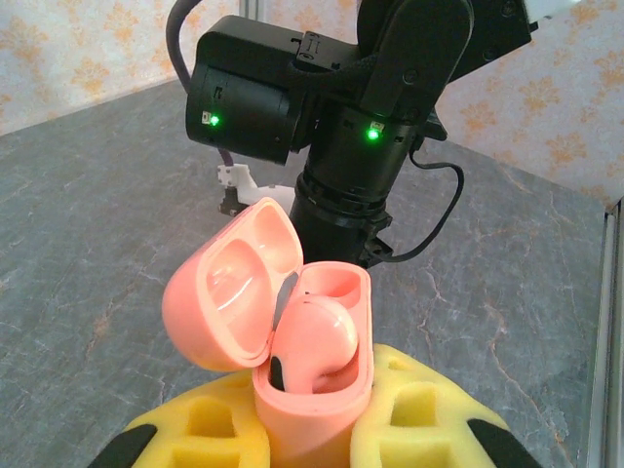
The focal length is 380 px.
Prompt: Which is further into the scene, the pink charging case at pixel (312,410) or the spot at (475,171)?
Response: The spot at (475,171)

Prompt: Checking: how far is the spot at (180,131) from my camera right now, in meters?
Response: 0.56 m

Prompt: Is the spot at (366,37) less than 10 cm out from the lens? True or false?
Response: False

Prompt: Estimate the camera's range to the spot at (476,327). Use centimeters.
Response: 36 cm

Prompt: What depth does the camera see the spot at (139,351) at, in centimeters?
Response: 30 cm

